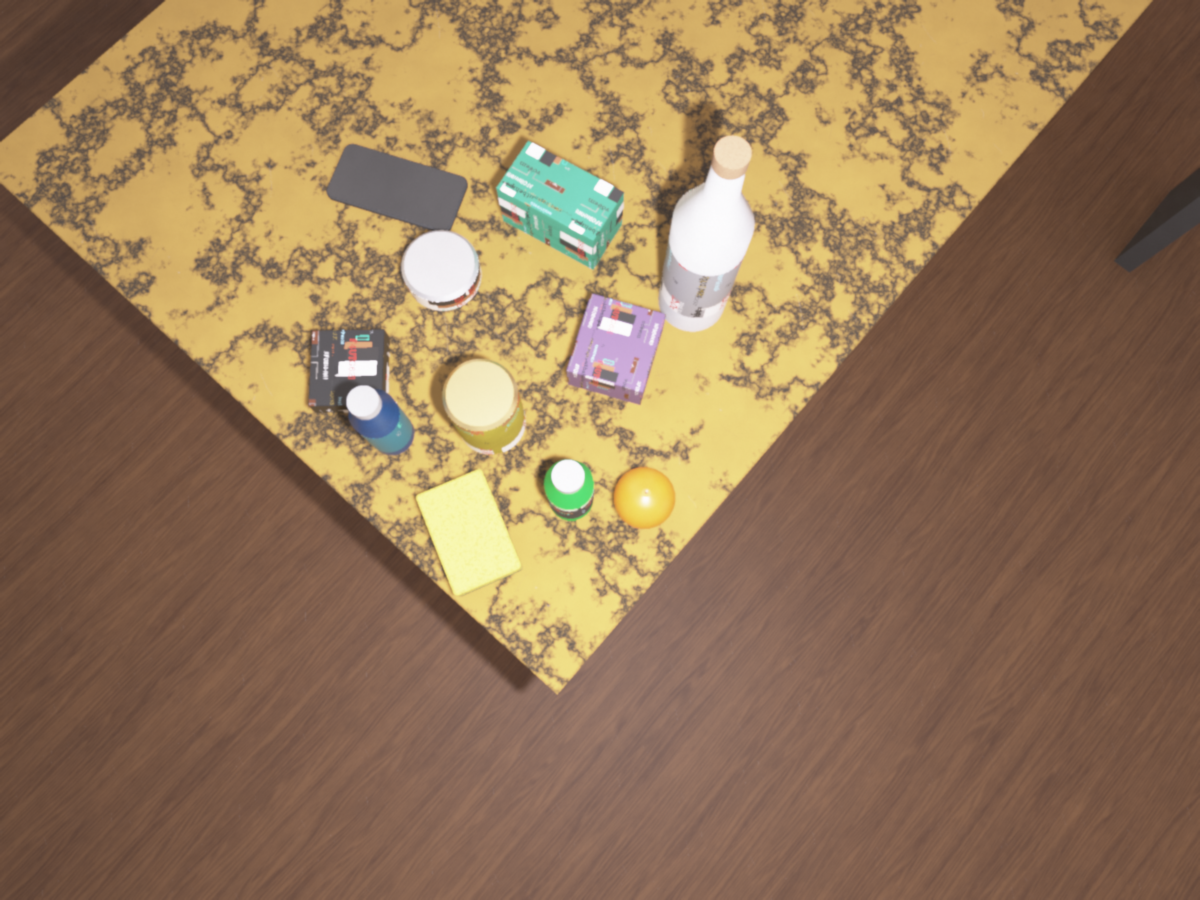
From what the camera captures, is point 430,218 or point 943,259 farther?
point 943,259

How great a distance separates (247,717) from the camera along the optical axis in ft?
4.953

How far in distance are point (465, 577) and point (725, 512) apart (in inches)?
31.14

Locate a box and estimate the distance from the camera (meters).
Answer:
(346, 366), 0.946 meters

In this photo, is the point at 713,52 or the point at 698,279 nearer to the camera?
the point at 698,279

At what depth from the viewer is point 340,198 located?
1013mm

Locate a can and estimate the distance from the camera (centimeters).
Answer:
(441,270), 96.5 centimeters

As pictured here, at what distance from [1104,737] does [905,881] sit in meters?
0.427

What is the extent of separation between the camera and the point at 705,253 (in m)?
0.803

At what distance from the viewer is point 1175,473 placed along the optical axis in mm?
1621

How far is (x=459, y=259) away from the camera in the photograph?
96.8 cm

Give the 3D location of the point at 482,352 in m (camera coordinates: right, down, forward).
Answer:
(-0.131, -0.109, 0.981)

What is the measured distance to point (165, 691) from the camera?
4.981 feet

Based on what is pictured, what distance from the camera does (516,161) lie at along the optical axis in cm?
95.1

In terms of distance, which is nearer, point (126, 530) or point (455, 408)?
point (455, 408)

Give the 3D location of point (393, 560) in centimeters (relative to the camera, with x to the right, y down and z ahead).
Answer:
(-36.9, 19.8, 157.2)

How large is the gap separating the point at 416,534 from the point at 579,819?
776mm

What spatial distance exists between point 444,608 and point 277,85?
2.891 ft

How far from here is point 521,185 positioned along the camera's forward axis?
3.097 ft
